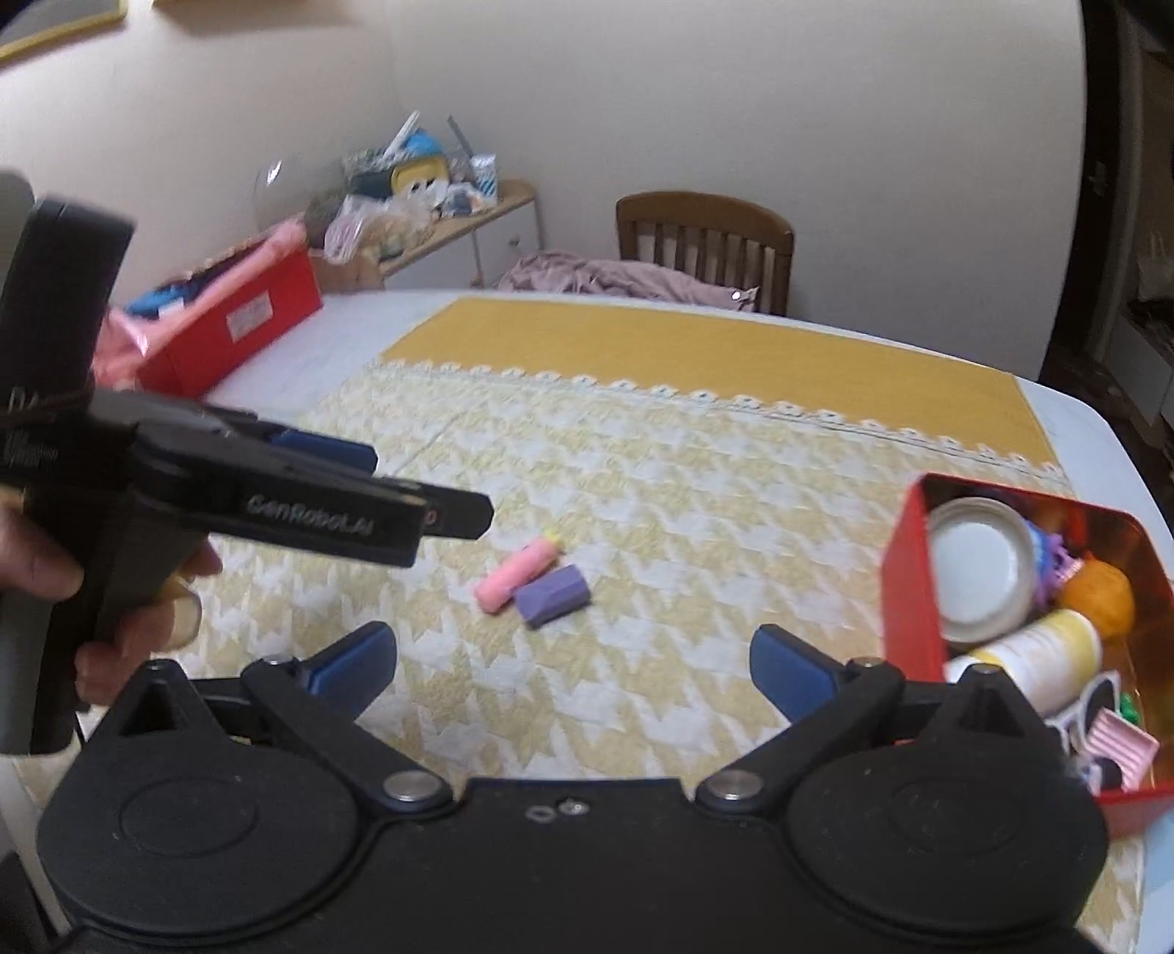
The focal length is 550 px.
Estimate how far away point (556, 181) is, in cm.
113.2
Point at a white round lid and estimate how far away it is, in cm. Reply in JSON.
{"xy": [980, 544], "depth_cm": 21.7}
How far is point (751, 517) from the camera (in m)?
0.327
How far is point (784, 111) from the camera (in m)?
0.853
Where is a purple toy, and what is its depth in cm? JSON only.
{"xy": [556, 594], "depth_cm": 28.0}
